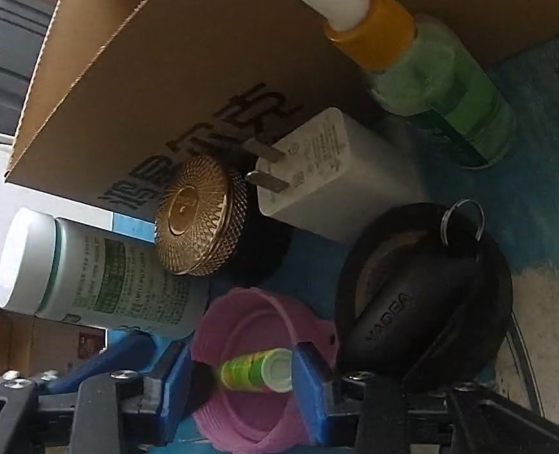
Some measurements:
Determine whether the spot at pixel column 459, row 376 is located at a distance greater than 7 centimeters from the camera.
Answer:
Yep.
